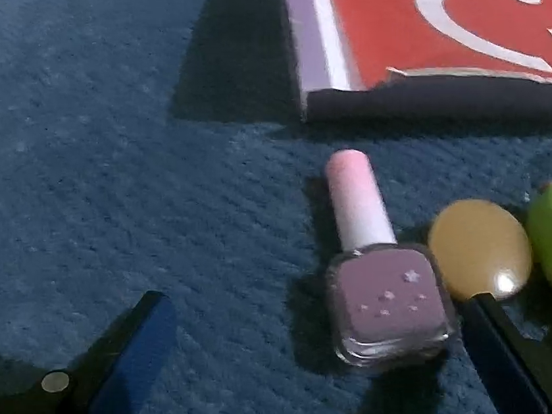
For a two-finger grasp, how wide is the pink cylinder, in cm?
1.6
